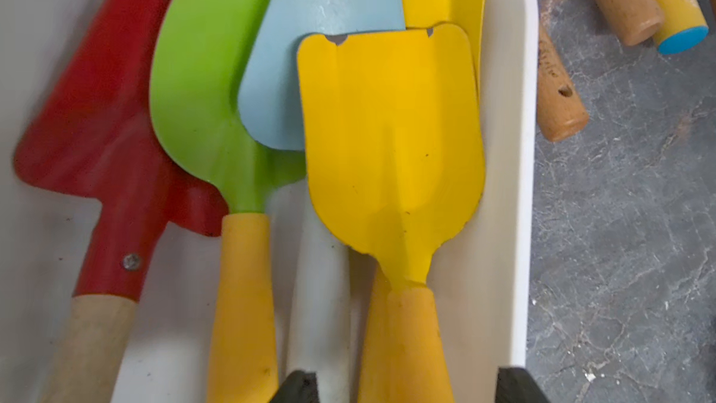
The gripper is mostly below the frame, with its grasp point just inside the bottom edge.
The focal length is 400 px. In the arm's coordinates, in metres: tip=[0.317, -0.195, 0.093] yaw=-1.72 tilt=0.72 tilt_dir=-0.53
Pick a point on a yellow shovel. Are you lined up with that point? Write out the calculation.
Yellow shovel: at (394, 144)
Going straight down, the gripper lands at: (351, 340)
Gap right in the image ≈ 0.012 m
Gap up in the image ≈ 0.069 m
Image right, in the arm's axes = (cos(yaw), sin(yaw)) = (cos(-1.72), sin(-1.72)) = (-0.149, -0.989)
Image up, in the arm's axes = (-sin(yaw), cos(yaw)) = (0.989, -0.149)
Move = gap right × image right + gap up × image up = 0.012 × (-0.149, -0.989) + 0.069 × (0.989, -0.149) = (0.066, -0.022) m
Target = tip + move = (0.317, -0.195) + (0.066, -0.022) = (0.383, -0.217) m
Length of the move = √(0.066² + (-0.022)²) = 0.070 m
Lined up (within 0.02 m)? 0.070 ≥ 0.02, so no
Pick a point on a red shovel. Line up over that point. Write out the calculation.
Red shovel: at (103, 120)
Going straight down, the gripper lands at: (351, 340)
Gap right in the image ≈ -0.086 m
Gap up in the image ≈ 0.071 m
Image right, in the arm's axes = (cos(yaw), sin(yaw)) = (cos(-1.72), sin(-1.72)) = (-0.149, -0.989)
Image up, in the arm's axes = (-sin(yaw), cos(yaw)) = (0.989, -0.149)
Move = gap right × image right + gap up × image up = -0.086 × (-0.149, -0.989) + 0.071 × (0.989, -0.149) = (0.083, 0.074) m
Target = tip + move = (0.317, -0.195) + (0.083, 0.074) = (0.400, -0.121) m
Length of the move = √(0.083² + 0.074²) = 0.111 m
Lined up before the move (within 0.02 m)? 0.111 ≥ 0.02, so no
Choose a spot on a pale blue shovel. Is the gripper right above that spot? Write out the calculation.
Pale blue shovel: at (325, 9)
Going straight down, the gripper lands at: (351, 340)
Gap right in the image ≈ -0.016 m
Gap up in the image ≈ 0.118 m
Image right, in the arm's axes = (cos(yaw), sin(yaw)) = (cos(-1.72), sin(-1.72)) = (-0.149, -0.989)
Image up, in the arm's axes = (-sin(yaw), cos(yaw)) = (0.989, -0.149)
Move = gap right × image right + gap up × image up = -0.016 × (-0.149, -0.989) + 0.118 × (0.989, -0.149) = (0.119, -0.002) m
Target = tip + move = (0.317, -0.195) + (0.119, -0.002) = (0.436, -0.197) m
Length of the move = √(0.119² + (-0.002)²) = 0.119 m
Lined up (within 0.02 m)? 0.119 ≥ 0.02, so no
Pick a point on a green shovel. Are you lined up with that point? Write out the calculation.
Green shovel: at (209, 70)
Going straight down, the gripper lands at: (351, 340)
Gap right in the image ≈ -0.057 m
Gap up in the image ≈ 0.094 m
Image right, in the arm's axes = (cos(yaw), sin(yaw)) = (cos(-1.72), sin(-1.72)) = (-0.149, -0.989)
Image up, in the arm's axes = (-sin(yaw), cos(yaw)) = (0.989, -0.149)
Move = gap right × image right + gap up × image up = -0.057 × (-0.149, -0.989) + 0.094 × (0.989, -0.149) = (0.101, 0.042) m
Target = tip + move = (0.317, -0.195) + (0.101, 0.042) = (0.418, -0.153) m
Length of the move = √(0.101² + 0.042²) = 0.109 m
Lined up (within 0.02 m)? 0.109 ≥ 0.02, so no
